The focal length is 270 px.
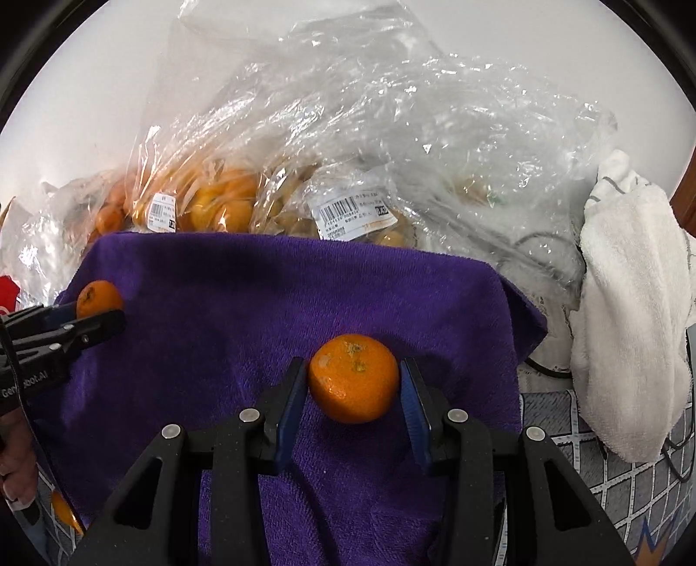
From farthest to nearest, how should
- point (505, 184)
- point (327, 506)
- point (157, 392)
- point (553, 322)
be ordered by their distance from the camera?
point (505, 184) → point (553, 322) → point (157, 392) → point (327, 506)

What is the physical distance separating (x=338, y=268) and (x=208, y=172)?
0.169 m

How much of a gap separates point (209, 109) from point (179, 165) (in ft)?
0.205

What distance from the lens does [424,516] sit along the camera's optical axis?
0.088 meters

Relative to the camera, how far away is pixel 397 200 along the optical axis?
156 mm

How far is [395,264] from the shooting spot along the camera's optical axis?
13.8cm

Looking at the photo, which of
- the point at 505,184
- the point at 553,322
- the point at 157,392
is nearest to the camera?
the point at 157,392

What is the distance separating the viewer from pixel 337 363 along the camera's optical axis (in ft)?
0.352

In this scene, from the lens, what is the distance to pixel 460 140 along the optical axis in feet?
0.544

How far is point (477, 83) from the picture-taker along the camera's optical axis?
12.8 cm

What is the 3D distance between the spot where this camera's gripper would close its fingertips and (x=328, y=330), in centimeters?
2.9

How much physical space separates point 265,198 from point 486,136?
0.176m

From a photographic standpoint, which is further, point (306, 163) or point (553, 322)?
point (306, 163)

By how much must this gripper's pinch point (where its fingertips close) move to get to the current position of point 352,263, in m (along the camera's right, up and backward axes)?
(-0.002, 0.054, -0.012)

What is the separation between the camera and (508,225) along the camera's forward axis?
18.3cm

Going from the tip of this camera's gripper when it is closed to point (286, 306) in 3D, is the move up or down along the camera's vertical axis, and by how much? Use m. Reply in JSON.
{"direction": "up", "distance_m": 0.031}

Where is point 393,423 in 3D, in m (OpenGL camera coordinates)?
(0.019, -0.061, -0.118)

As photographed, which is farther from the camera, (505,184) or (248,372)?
(505,184)

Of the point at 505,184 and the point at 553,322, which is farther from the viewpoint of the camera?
the point at 505,184

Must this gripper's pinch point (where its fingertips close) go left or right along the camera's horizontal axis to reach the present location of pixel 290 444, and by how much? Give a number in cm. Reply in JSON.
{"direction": "left", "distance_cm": 2.1}

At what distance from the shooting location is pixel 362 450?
0.111 metres

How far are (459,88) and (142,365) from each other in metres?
0.288

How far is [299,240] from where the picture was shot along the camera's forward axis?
0.145 meters

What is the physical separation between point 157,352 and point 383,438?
0.148 metres

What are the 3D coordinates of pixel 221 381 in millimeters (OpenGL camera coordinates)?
(-74, -47, -131)

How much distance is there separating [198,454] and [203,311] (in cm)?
11.5

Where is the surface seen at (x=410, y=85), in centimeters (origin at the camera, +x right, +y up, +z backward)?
(4.0, 14.9, -14.4)
